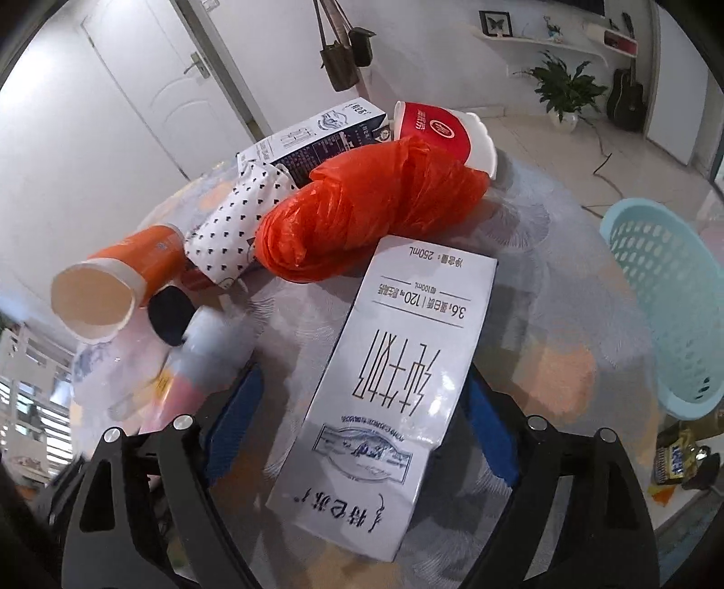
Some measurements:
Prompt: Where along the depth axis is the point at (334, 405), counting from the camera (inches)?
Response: Depth: 4 inches.

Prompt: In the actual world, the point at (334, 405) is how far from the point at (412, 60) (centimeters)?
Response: Looks like 173 centimeters.

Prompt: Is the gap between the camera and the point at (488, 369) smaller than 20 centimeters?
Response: Yes

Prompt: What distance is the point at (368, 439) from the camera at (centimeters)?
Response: That's 10 centimeters.

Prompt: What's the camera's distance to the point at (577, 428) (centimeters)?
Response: Looks like 10 centimeters.

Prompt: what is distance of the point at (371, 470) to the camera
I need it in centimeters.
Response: 9 centimeters, roughly.

